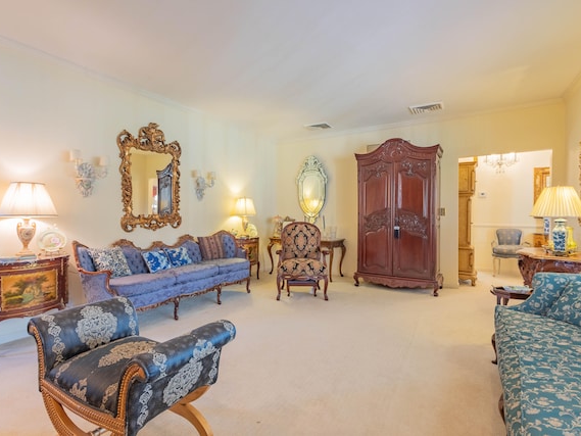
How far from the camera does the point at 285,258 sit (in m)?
5.25

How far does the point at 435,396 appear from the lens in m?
2.20

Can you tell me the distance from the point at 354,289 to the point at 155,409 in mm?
4094

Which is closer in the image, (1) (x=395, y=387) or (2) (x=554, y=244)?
(1) (x=395, y=387)

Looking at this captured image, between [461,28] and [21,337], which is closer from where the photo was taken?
[461,28]

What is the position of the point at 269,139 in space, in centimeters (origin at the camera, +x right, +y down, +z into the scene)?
(-44, -163, 687)

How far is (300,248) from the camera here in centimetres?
530

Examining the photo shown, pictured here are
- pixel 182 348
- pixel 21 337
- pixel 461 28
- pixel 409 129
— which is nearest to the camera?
pixel 182 348

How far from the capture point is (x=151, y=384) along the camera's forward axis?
146 centimetres

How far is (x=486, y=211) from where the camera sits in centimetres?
688

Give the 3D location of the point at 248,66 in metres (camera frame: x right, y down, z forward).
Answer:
(-0.46, -1.67, 3.65)

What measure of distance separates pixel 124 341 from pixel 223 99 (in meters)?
3.70

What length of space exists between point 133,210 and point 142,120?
4.02 feet

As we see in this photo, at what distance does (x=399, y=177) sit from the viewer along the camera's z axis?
5.14m

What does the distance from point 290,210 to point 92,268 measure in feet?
13.1

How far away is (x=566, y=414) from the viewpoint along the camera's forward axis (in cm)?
123

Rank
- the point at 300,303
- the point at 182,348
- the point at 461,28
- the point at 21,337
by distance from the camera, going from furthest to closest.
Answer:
the point at 300,303 > the point at 21,337 > the point at 461,28 > the point at 182,348

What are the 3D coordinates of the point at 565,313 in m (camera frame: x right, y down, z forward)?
(1.91, 0.67, 2.27)

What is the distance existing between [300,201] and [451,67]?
3.73 meters

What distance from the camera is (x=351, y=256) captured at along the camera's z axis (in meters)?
6.28

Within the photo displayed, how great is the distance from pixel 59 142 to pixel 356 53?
10.9ft

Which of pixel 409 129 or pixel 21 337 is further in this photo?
pixel 409 129

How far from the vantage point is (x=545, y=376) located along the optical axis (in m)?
1.52
